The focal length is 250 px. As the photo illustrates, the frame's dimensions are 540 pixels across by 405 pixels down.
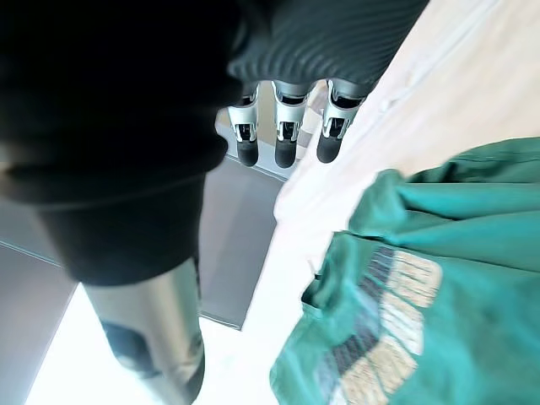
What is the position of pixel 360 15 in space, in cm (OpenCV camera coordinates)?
(2.2, -4.5, 5.8)

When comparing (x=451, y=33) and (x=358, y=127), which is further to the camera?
(x=358, y=127)

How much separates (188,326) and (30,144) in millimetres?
51

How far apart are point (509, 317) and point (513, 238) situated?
4.1 cm

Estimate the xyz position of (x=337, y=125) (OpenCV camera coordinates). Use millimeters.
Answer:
(42, -49, 143)

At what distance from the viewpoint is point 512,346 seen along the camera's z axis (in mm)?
114

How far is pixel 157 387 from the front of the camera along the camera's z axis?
6.3 centimetres

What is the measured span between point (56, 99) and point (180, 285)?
0.144 ft

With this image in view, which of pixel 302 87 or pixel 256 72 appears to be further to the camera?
pixel 302 87

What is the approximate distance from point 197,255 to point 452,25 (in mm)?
384

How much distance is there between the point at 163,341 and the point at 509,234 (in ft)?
0.566

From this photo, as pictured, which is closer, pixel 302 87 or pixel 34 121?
pixel 34 121

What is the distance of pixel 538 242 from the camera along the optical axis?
0.399ft

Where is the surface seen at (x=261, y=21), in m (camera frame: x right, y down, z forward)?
(0.000, -0.041, 0.055)

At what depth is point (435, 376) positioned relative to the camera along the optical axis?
0.142m

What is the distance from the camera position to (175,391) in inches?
2.58

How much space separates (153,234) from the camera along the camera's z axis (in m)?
0.055

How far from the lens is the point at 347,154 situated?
463mm

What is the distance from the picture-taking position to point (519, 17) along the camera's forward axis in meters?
0.198

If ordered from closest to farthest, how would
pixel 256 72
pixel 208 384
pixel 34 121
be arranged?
pixel 34 121 < pixel 256 72 < pixel 208 384

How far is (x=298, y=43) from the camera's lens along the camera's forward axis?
0.204 ft

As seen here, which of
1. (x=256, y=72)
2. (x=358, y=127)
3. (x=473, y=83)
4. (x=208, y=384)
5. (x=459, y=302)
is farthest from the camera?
(x=208, y=384)

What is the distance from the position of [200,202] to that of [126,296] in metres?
0.027
